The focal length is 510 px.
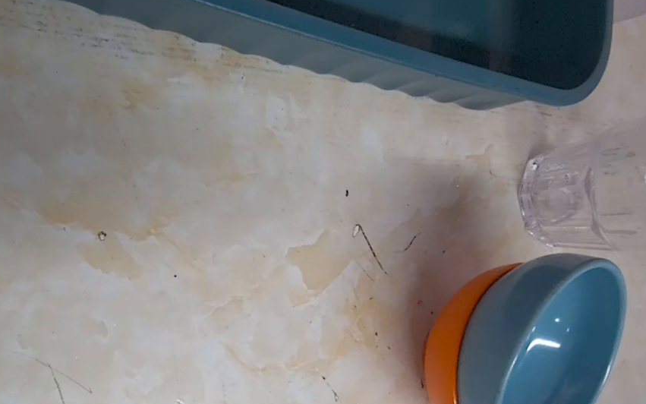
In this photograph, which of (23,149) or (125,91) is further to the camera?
(125,91)

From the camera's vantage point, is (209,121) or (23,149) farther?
(209,121)

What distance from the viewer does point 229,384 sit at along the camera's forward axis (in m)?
0.250

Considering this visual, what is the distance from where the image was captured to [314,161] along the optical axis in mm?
292

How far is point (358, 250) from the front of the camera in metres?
0.304

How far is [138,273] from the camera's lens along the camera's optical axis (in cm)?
23.1

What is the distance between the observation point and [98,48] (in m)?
0.233

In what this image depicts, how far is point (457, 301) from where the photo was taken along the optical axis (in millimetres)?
285

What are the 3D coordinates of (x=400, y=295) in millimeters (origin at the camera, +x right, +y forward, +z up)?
(47, 318, -56)

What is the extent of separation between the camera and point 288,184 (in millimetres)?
281

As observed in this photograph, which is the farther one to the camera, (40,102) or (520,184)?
(520,184)

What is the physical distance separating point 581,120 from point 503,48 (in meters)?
0.111

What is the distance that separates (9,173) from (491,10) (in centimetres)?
31.5

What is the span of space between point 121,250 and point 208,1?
0.357ft

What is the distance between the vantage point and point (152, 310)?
0.233 metres

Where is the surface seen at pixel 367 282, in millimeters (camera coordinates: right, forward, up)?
(26, 305, -46)

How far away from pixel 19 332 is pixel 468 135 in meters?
0.292

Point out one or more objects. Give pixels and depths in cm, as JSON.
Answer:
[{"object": "orange bowl", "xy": [446, 365], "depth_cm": 26.9}, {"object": "blue bowl", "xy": [545, 365], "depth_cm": 31.9}]
